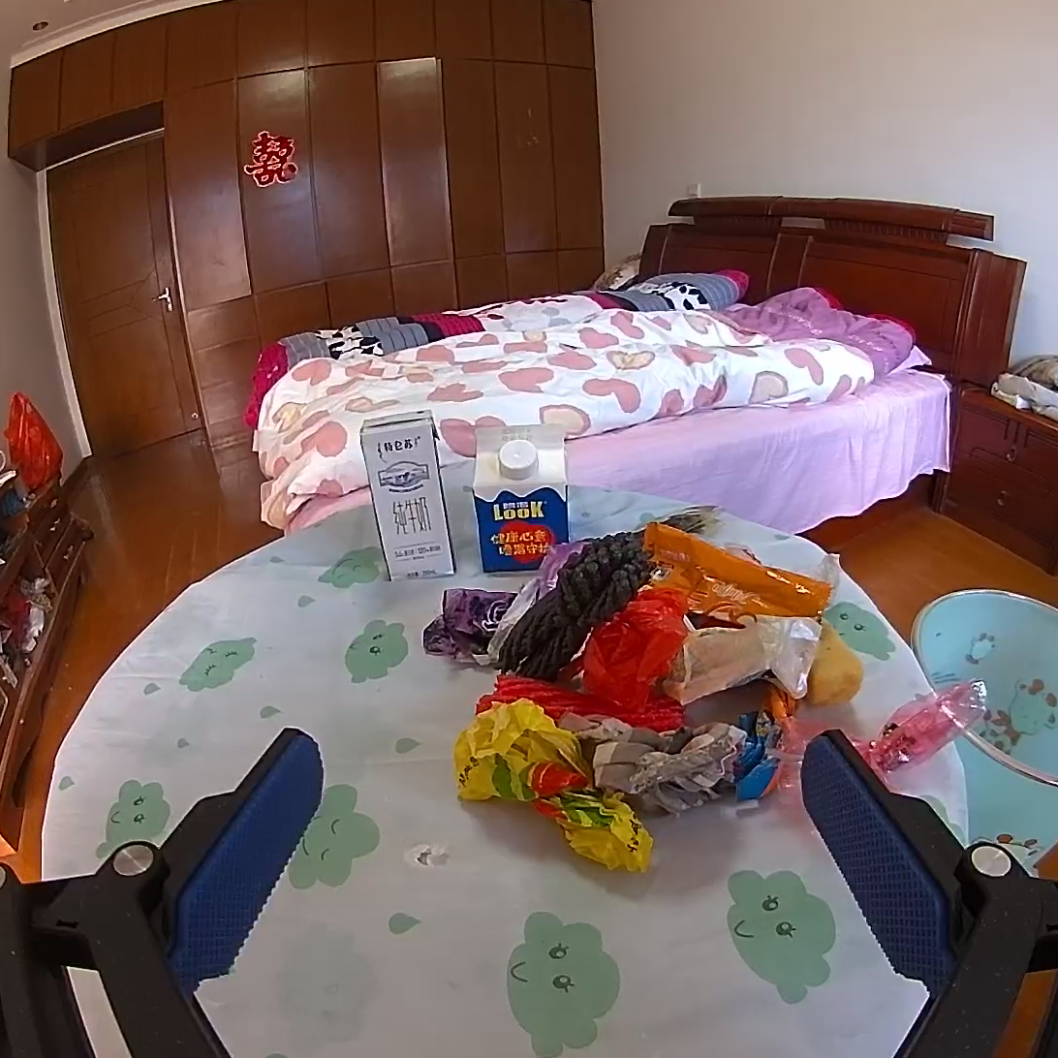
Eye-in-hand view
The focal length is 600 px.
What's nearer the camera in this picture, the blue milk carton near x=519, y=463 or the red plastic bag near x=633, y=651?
red plastic bag

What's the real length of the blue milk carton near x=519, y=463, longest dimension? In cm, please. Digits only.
11.3

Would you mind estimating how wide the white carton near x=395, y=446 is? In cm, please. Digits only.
5.3

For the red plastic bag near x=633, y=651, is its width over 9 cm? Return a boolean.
False

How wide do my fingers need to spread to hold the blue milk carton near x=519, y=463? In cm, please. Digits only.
7.0

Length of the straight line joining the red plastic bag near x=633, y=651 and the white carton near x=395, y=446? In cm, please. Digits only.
24.1

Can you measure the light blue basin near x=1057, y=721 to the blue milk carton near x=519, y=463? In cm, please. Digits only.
52.2

